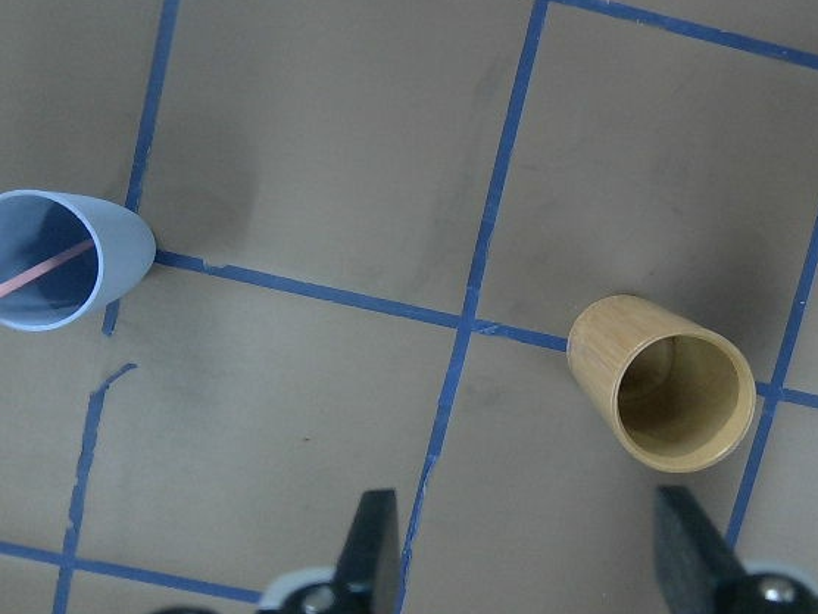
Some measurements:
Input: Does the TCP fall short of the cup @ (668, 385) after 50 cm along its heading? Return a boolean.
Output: False
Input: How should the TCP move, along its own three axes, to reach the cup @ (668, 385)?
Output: 12.1 cm right, 5.0 cm down, 31.5 cm forward.
